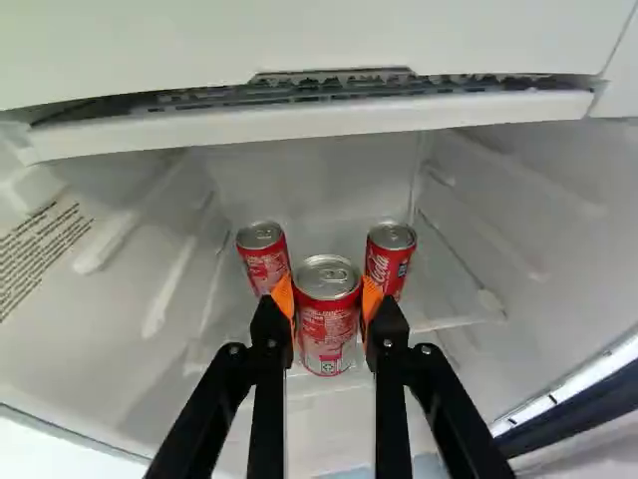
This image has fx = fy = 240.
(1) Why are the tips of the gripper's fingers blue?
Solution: The tips of the gripper's fingers are orange, not blue.
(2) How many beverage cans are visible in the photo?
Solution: Three cans
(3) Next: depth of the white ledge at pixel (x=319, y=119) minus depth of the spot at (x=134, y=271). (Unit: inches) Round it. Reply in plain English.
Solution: I'd say -3 inches.
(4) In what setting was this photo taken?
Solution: Inside a white refrigerator
